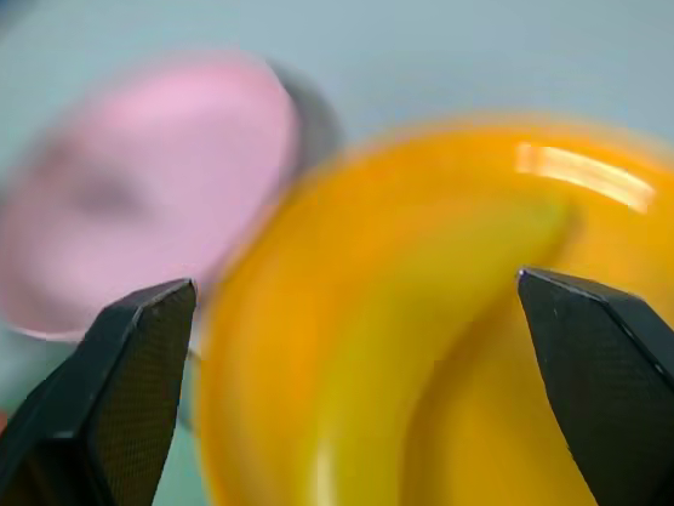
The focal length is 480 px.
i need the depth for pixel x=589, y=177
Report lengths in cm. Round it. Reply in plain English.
Around 19 cm.
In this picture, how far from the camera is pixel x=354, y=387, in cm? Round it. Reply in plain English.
It's roughly 16 cm from the lens.
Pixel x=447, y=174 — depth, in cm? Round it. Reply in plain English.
About 21 cm.
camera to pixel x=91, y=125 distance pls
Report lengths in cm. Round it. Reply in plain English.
About 31 cm from the camera.
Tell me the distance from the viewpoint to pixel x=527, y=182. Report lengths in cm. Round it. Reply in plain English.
Somewhere near 20 cm.
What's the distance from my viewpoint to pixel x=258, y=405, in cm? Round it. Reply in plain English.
That's 17 cm.
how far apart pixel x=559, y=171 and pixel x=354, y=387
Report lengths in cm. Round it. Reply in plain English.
My estimate is 12 cm.
